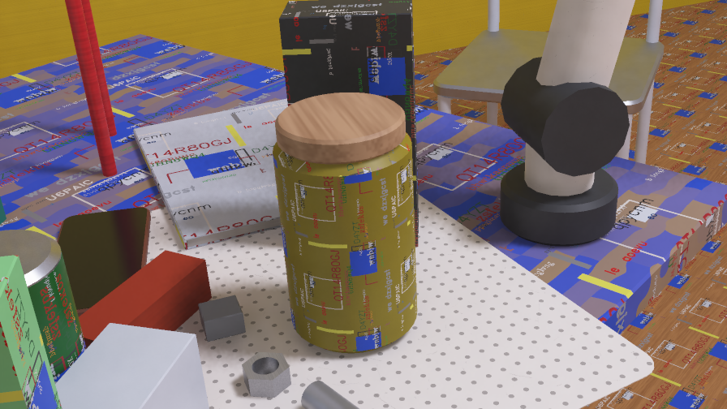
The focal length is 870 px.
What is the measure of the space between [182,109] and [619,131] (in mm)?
501

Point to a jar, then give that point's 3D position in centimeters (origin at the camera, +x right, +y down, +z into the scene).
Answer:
(347, 220), at (-0.9, 0.9, 50.1)

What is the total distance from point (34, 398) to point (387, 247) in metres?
0.230

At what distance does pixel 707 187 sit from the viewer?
2.371 feet

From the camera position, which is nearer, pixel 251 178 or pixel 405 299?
pixel 405 299

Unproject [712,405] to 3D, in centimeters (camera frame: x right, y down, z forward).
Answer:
(64.3, 37.0, 160.5)

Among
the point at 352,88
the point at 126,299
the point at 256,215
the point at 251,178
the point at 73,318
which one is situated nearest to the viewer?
the point at 73,318

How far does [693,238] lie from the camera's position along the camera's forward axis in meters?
0.668

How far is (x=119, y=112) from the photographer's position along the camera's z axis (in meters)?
0.950

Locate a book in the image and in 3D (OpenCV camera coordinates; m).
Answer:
(216, 172), at (-0.132, -0.029, 0.778)

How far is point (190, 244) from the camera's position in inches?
26.79

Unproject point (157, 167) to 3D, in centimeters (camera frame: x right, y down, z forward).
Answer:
(-18.7, -3.4, 79.4)

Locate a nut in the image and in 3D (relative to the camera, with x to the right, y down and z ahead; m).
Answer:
(266, 374), at (-0.058, 0.101, 0.518)

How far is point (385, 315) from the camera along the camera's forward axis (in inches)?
21.22

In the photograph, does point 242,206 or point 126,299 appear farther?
point 242,206

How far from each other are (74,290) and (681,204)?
1.554 feet

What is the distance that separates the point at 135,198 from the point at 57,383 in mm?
337

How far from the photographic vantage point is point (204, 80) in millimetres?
1025

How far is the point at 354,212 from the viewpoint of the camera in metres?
0.499

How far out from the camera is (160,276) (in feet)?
1.928

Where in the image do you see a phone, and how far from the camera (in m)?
[103,251], 0.668 m
